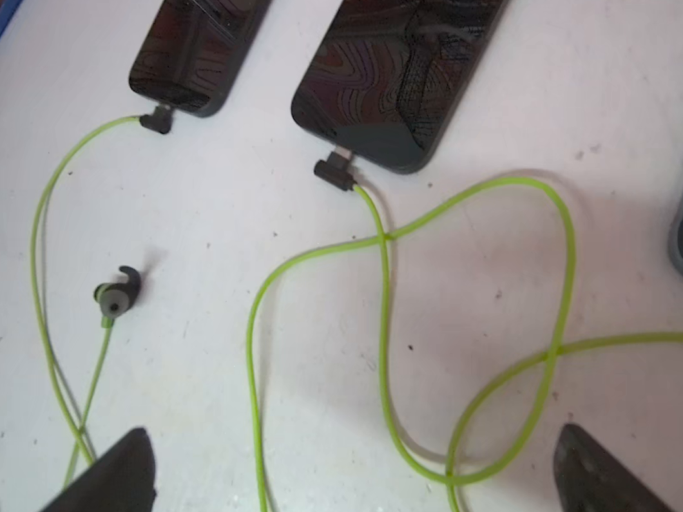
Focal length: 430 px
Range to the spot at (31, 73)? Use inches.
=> Roughly 11.9 in.
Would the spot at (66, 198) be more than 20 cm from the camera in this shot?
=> yes
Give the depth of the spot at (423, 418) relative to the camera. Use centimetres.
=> The camera is 15.8 cm from the spot at (423, 418).
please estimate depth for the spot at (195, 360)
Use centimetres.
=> Roughly 20.2 cm from the viewpoint.
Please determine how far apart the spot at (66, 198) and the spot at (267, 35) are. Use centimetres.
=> I get 14.9 cm.
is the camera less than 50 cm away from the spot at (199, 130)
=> yes
